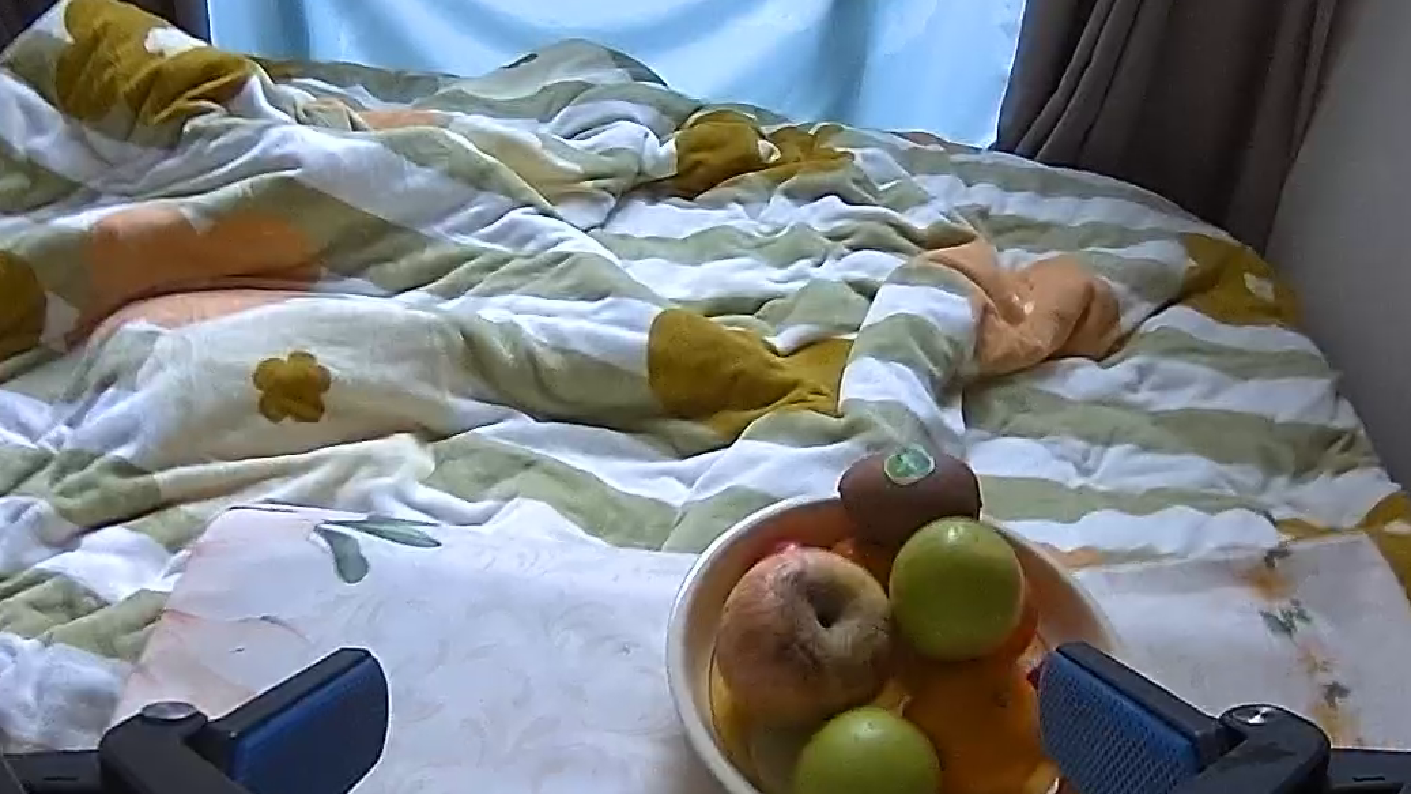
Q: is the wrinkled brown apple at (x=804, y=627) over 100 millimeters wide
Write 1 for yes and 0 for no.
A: 0
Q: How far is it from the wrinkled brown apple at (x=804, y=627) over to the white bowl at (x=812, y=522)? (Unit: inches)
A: ~3.9 inches
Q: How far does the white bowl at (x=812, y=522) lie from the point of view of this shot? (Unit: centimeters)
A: ~45.4 centimeters
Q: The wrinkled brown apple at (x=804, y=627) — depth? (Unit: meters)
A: ~0.359 meters
